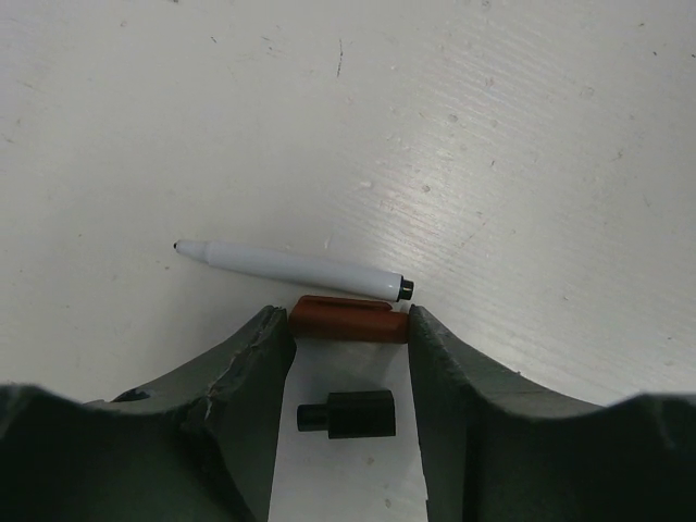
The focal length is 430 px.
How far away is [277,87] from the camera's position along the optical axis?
153 millimetres

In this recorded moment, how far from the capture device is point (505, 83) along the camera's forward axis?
15.3cm

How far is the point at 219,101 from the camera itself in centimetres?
15.3

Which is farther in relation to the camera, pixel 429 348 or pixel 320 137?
pixel 320 137

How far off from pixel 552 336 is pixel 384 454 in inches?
2.93

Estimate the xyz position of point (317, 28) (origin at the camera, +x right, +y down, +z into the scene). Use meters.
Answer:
(-0.011, -0.085, 0.153)

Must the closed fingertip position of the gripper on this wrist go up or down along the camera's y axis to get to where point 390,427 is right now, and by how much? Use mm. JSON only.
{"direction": "down", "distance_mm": 37}

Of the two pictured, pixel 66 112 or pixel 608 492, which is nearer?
pixel 608 492

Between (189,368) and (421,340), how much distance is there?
0.07 metres

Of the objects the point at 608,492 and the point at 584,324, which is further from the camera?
the point at 584,324

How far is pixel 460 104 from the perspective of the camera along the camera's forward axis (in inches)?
6.02

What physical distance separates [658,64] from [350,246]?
13.0 cm

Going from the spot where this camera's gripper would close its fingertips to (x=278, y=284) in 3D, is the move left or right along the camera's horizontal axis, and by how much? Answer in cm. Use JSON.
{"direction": "left", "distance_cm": 2.5}

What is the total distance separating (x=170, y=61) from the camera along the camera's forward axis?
15.3cm

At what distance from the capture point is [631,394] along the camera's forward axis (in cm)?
15.4

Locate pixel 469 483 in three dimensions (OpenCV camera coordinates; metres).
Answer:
(0.022, 0.039, 0.076)

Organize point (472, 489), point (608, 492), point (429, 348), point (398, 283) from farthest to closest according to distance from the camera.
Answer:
point (398, 283), point (429, 348), point (472, 489), point (608, 492)

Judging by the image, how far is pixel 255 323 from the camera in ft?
0.40

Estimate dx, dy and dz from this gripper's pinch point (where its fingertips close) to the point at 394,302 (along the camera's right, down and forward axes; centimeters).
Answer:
(1.6, -0.5, 0.3)

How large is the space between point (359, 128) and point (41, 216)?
11.9 centimetres

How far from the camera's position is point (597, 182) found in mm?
153

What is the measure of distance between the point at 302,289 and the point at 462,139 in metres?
0.08

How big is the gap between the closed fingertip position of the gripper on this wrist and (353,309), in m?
0.004

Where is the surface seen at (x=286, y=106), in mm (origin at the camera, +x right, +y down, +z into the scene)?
(-22, -57, 153)

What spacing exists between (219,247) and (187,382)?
3.02 inches

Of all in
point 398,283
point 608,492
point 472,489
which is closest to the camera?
point 608,492

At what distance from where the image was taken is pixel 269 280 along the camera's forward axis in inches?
6.02
